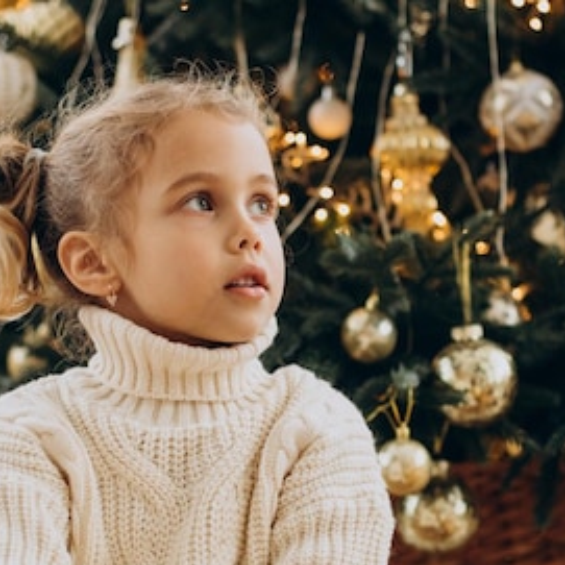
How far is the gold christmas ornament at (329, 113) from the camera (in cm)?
166.1
